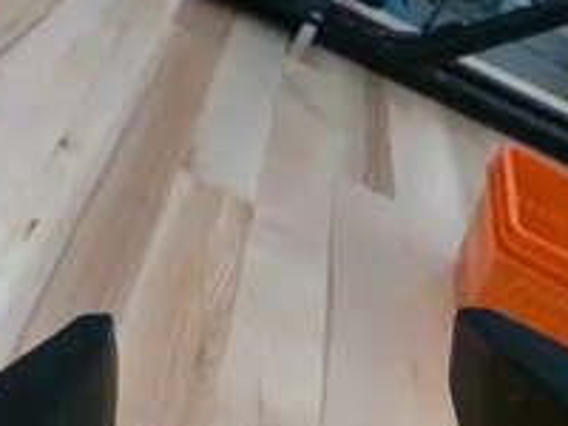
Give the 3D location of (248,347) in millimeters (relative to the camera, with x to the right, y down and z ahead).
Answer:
(-16, 57, 390)

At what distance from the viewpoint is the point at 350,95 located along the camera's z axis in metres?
0.706

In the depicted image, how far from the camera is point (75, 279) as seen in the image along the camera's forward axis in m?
0.371

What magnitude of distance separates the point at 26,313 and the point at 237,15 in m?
0.443

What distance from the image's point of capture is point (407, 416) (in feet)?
1.326

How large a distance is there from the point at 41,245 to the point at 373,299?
0.577 ft

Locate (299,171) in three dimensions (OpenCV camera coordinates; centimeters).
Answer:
(0.8, -2.5, 55.1)

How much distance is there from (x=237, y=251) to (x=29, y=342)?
139 mm

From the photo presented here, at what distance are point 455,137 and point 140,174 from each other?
342 millimetres

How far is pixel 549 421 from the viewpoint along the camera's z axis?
0.084 metres

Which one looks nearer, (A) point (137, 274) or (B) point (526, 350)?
(B) point (526, 350)

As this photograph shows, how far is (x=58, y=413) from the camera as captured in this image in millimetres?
77

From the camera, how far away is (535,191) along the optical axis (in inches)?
20.99

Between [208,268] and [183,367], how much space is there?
0.074 m

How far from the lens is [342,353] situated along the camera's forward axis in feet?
1.373

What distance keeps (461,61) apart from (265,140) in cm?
32.3

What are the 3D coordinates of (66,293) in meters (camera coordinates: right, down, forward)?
(-0.087, 0.032, 0.362)

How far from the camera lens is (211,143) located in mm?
528

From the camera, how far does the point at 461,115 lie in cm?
78.9
